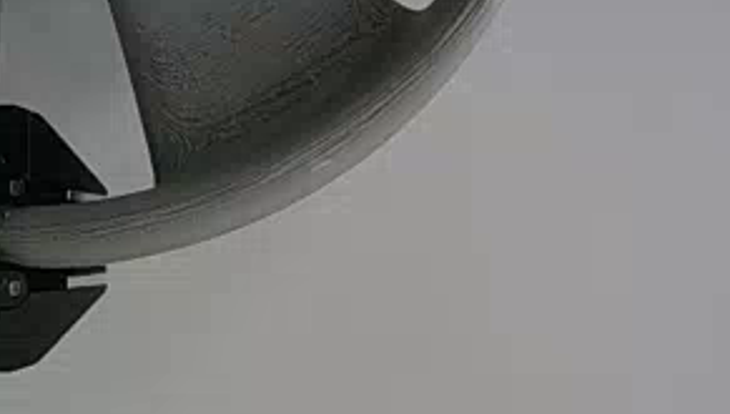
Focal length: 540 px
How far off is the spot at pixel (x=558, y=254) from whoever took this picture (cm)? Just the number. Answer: 28.8
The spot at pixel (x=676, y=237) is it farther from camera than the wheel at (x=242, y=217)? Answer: yep
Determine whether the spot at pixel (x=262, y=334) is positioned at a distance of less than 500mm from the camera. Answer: yep
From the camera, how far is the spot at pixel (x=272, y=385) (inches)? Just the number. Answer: 11.0
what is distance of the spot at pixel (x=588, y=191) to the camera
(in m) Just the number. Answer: 0.288
